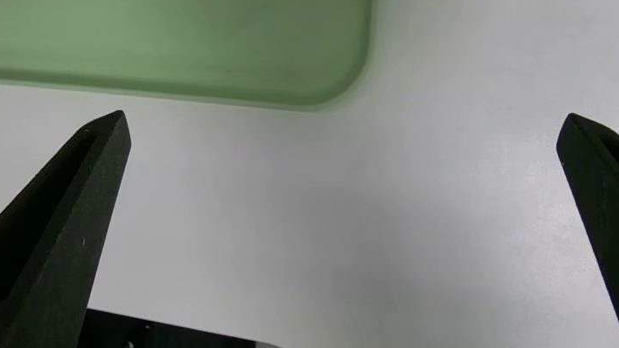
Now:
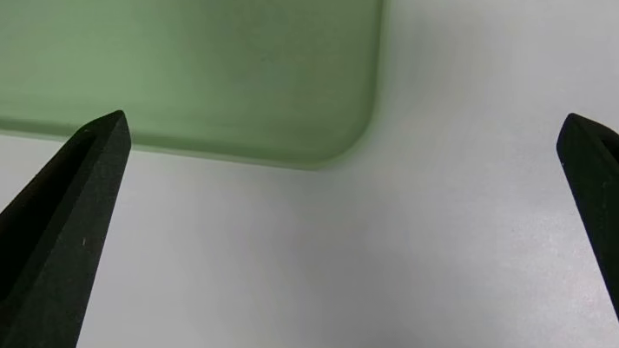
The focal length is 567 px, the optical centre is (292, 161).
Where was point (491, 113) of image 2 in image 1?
[475, 54]
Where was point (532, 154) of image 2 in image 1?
[512, 92]
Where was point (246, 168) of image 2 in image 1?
[248, 111]
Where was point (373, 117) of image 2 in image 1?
[366, 60]
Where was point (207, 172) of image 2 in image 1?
[212, 115]
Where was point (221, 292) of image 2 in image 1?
[228, 226]
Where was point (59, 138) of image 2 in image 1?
[70, 87]
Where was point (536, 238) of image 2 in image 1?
[516, 168]
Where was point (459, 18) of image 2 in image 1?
out of view
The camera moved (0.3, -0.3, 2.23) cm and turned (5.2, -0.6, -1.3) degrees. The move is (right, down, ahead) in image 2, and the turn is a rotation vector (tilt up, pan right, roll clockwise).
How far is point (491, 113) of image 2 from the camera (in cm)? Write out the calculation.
In image 1: (475, 54)
Lens distortion: small
Without the rotation = (475, 54) rotated by (-5.2, 0.6, 1.3) degrees = (481, 110)
Disparity in x = 481 - 491 = -10 px
Pixels from centre = 481 - 292 = 189 px
Depth = (focal length * move right - pixels from centre * move ahead) / disparity = (567 * 0.3 - 189 * 2.23) / (-10) = (170.1 - 421.47) / (-10) = -251.37 / (-10) = 25.1 cm
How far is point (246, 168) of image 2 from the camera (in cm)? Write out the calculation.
In image 1: (248, 111)
Lens distortion: small
Without the rotation = (248, 111) rotated by (-5.2, 0.6, 1.3) degrees = (255, 162)
Disparity in x = 255 - 246 = 9 px, too small to triangulate
Depth: about 28.4 cm
